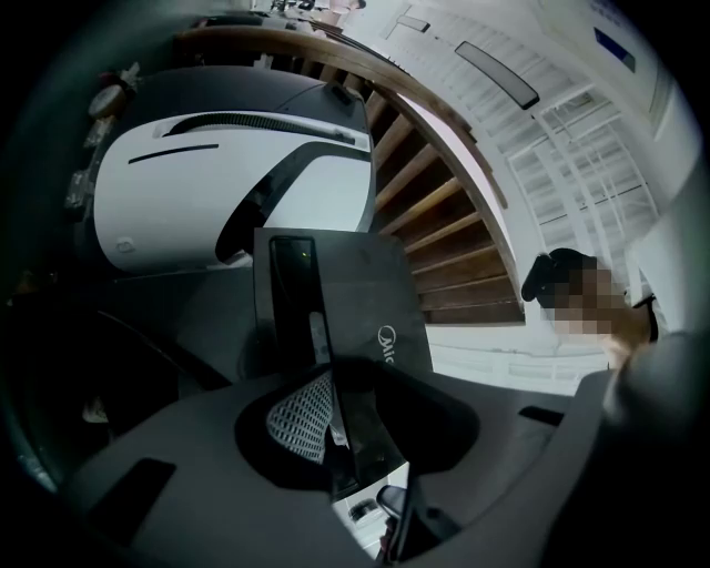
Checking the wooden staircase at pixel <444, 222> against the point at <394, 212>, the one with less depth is the wooden staircase at pixel <444, 222>.
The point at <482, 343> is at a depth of 1.41 meters.
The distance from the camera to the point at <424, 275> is 1.89 meters.
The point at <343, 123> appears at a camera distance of 0.43 meters.
